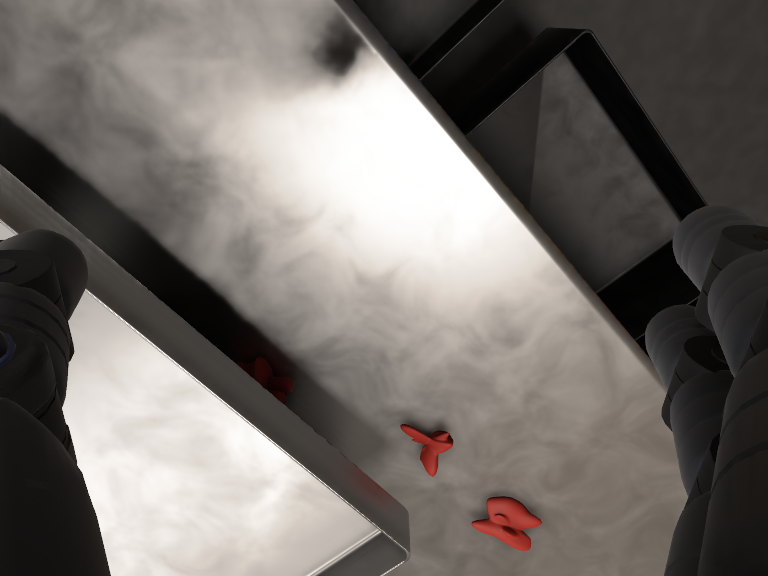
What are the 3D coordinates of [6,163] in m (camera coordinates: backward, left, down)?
(-0.393, 0.270, -0.089)

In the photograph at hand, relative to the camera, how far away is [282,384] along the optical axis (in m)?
0.450

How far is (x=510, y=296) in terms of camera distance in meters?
0.452

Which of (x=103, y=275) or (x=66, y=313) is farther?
(x=103, y=275)

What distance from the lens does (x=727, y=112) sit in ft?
4.019

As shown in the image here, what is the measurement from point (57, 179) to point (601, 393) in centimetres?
47.9

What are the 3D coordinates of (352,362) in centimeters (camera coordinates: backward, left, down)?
(-47.6, 2.7, 6.5)

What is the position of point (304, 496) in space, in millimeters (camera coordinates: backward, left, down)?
(-451, 65, 171)

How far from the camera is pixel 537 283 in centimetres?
44.7

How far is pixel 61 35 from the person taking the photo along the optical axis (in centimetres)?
35.8

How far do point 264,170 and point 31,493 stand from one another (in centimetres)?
35.4

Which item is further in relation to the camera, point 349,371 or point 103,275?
point 349,371

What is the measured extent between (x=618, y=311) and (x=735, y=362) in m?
1.012

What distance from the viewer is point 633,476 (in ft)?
1.787

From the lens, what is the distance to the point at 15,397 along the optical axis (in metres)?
0.084

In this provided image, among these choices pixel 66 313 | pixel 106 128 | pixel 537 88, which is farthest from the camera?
pixel 537 88

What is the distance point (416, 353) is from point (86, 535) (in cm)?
41.2

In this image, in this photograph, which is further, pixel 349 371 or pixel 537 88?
pixel 537 88

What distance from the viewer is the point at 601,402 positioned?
50.3 cm

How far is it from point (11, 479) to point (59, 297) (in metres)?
0.071

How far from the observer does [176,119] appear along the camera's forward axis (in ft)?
1.256

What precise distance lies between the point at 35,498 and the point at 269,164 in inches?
13.94

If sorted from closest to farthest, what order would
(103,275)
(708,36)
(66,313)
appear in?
(66,313) < (103,275) < (708,36)
